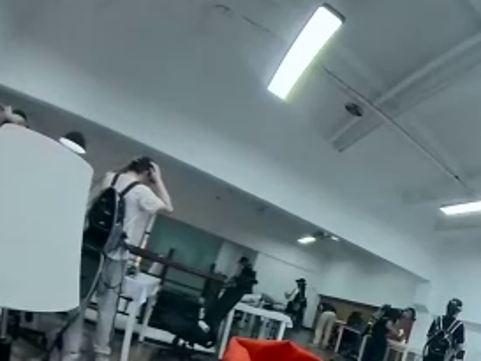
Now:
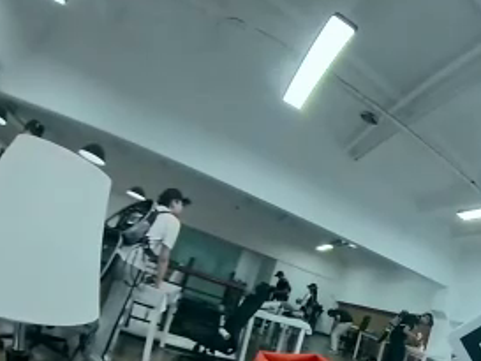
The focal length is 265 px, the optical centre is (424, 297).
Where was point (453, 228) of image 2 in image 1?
[436, 222]
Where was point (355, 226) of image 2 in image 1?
[337, 218]
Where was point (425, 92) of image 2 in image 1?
[411, 86]
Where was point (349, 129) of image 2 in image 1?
[334, 121]
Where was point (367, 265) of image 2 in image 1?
[349, 258]
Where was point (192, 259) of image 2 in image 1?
[172, 251]
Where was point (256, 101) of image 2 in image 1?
[239, 90]
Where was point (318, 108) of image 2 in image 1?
[302, 98]
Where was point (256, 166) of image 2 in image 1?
[238, 156]
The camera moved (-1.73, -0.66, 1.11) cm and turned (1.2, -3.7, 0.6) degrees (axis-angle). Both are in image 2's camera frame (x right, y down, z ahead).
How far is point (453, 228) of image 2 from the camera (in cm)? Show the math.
Same point in image 1: (436, 222)
Lens distortion: small
With the camera's turn undone = (436, 222) rotated by (-1.2, 3.7, -0.6) degrees = (452, 227)
Shift in x = 452 - 453 = -1 px, too small to triangulate
Depth: about 514.3 cm
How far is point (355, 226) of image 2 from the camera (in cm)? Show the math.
Same point in image 1: (337, 218)
Lens distortion: small
With the camera's turn undone = (337, 218) rotated by (-1.2, 3.7, -0.6) degrees = (355, 226)
Shift in x = 355 - 355 = 0 px, too small to triangulate
Depth: about 404.8 cm
